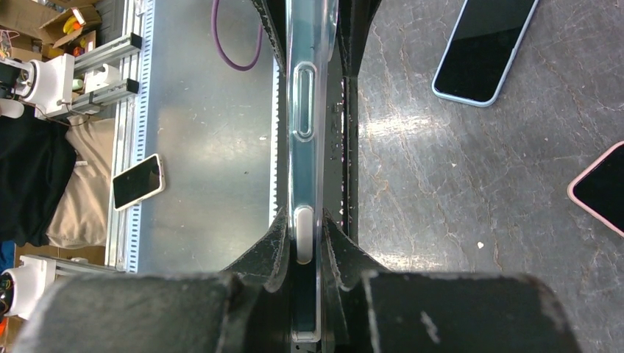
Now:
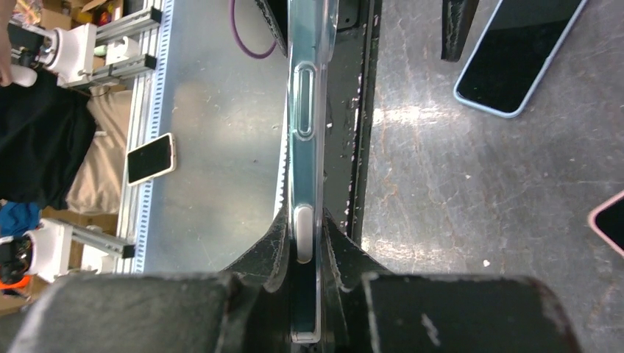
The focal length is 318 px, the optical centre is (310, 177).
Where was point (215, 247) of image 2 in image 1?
[210, 263]
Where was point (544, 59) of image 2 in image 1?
[510, 52]
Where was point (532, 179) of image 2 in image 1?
[513, 161]
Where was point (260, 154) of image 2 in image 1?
[250, 165]
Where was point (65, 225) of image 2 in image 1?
[48, 259]
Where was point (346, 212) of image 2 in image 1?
[341, 212]
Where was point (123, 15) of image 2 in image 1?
[97, 46]
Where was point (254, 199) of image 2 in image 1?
[248, 210]
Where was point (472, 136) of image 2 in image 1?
[453, 127]
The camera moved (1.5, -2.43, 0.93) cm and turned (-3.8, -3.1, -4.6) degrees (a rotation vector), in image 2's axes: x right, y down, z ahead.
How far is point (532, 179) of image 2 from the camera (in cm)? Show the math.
In image 1: (513, 161)
Lens distortion: small
Corrected for the turn = (513, 161) rotated by (3.8, 3.1, 4.6) degrees = (541, 157)
Shift in y = 157 - 179 = -22 px
Pixels from centre = 157 - 177 = -20 px
Depth = (focal length * move down - pixels from centre * move ahead) / shift = (318 * (-2.43) - (-20) * 0.93) / (-22) = (-772.74 - (-18.6)) / (-22) = -754.14 / (-22) = 34.3 cm
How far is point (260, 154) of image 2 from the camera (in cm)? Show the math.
In image 1: (250, 165)
Lens distortion: small
Corrected for the turn = (250, 165) rotated by (3.8, 3.1, 4.6) degrees = (269, 140)
Shift in y = 140 - 154 = -14 px
Pixels from centre = 140 - 177 = -37 px
Depth = (focal length * move down - pixels from centre * move ahead) / shift = (318 * (-2.43) - (-37) * 0.93) / (-14) = (-772.74 - (-34.41)) / (-14) = -738.33 / (-14) = 52.7 cm
